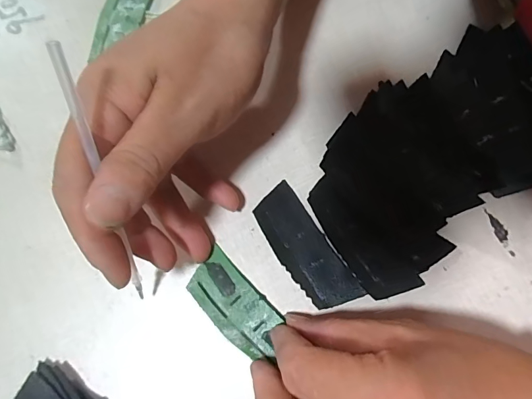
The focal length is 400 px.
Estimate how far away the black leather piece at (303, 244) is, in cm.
21.8
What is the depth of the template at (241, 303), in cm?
21.2
